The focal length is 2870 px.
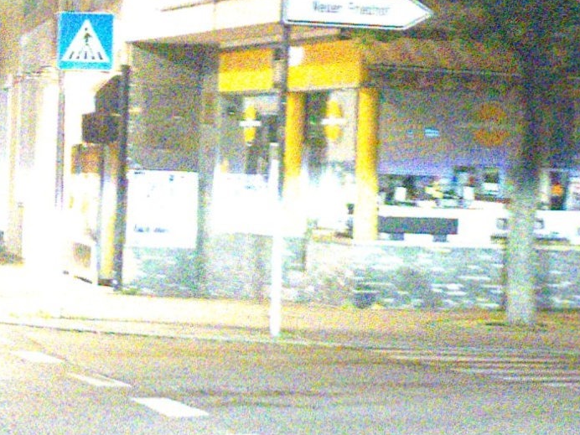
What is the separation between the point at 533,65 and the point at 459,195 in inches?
142

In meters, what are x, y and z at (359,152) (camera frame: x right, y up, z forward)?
(0.81, 0.76, 33.80)

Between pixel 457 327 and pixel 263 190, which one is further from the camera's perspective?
pixel 263 190

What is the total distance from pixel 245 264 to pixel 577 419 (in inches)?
849

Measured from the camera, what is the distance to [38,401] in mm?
17938

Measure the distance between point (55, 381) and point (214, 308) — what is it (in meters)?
11.8

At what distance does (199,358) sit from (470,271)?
10.5 metres

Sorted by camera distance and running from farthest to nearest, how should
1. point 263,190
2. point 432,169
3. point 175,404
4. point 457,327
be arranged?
point 263,190
point 432,169
point 457,327
point 175,404

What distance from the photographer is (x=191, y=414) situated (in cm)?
1688

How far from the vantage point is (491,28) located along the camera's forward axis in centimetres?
3019

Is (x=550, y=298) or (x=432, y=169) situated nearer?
(x=550, y=298)

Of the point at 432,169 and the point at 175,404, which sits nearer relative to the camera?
the point at 175,404

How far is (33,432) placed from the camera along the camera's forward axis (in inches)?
614

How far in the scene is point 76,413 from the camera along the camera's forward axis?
55.6 ft

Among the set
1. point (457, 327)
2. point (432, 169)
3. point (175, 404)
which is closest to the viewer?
point (175, 404)

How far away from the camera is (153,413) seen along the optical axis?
17.0m

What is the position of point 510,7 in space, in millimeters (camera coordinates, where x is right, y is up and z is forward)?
(2199, 2088, 28781)

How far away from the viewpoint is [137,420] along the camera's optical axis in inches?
647

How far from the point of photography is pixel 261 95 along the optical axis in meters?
38.4

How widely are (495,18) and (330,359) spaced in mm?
9550

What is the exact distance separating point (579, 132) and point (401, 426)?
724 inches

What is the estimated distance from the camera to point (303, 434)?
1553 centimetres

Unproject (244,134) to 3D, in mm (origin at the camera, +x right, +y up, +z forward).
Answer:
(-605, 1098, 38305)
